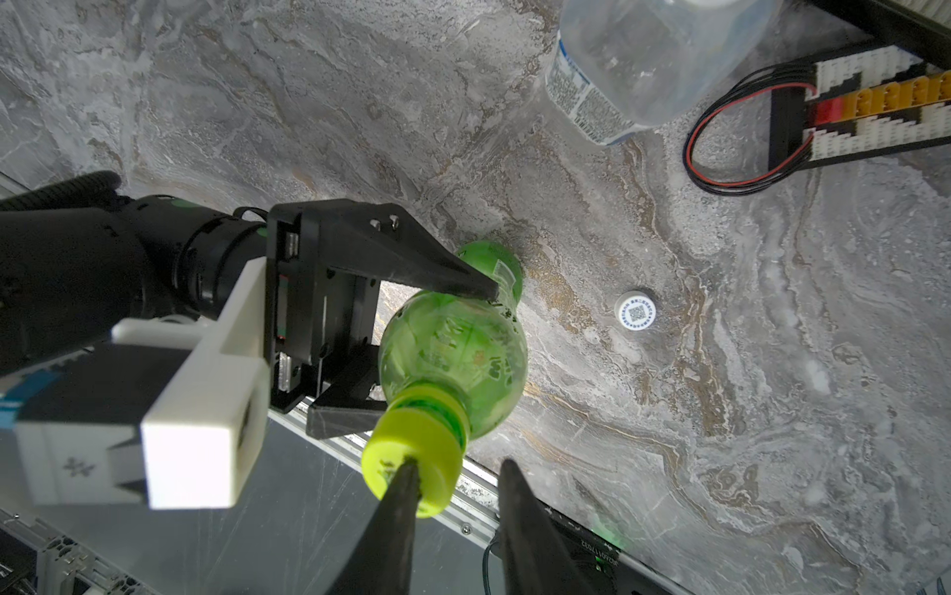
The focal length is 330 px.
Any idea how wide the white cap at (635, 311) is? Say it as you would aloud.
Thirty-three millimetres.
Order the green bottle and the yellow cap at (411, 435) by distance to the camera: which is closest?
The yellow cap.
